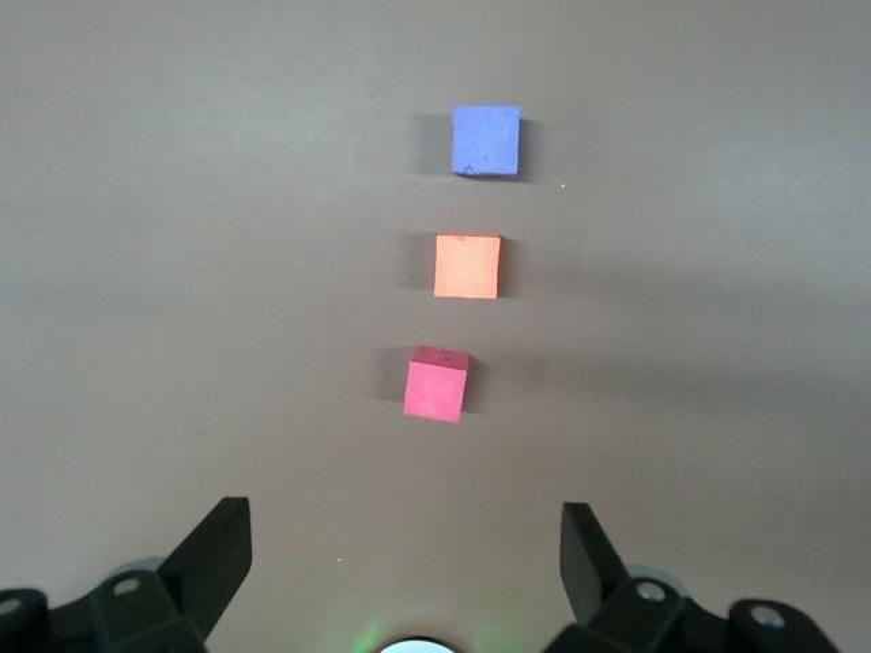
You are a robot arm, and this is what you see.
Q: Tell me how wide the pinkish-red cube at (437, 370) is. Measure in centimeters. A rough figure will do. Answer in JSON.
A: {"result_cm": 6}
